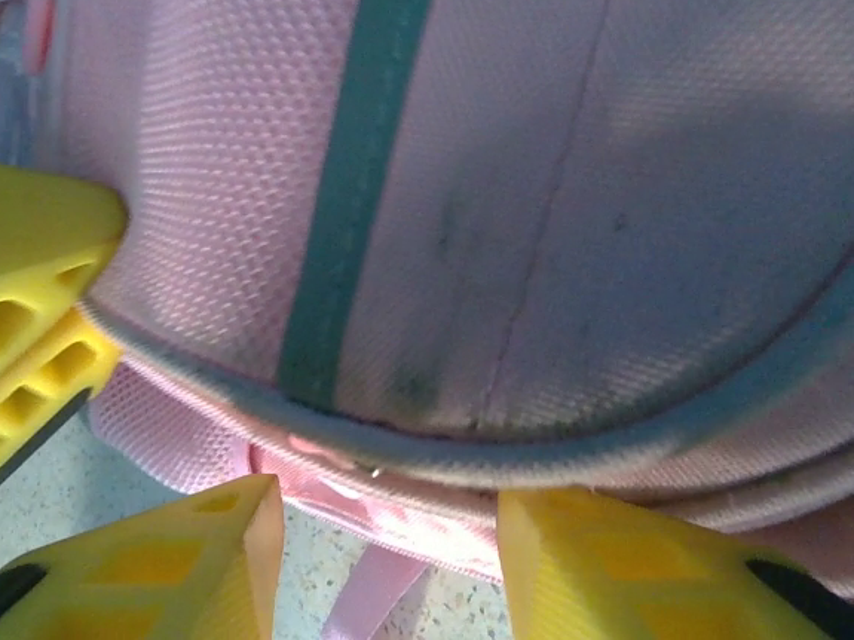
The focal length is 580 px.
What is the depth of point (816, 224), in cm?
6.5
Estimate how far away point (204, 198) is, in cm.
9.1
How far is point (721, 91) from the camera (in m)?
0.067
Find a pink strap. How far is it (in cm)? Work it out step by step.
Position in the image: (372, 603)
Opposite edges: (346, 582), (389, 611)
Size in the image = sqrt((389 - 346)^2 + (611 - 582)^2) = 52 px
Actual size ≈ 1.9 cm
Distance from the camera = focal length * actual size / size in the image = 580 * 1.9 / 52 = 21.2 cm
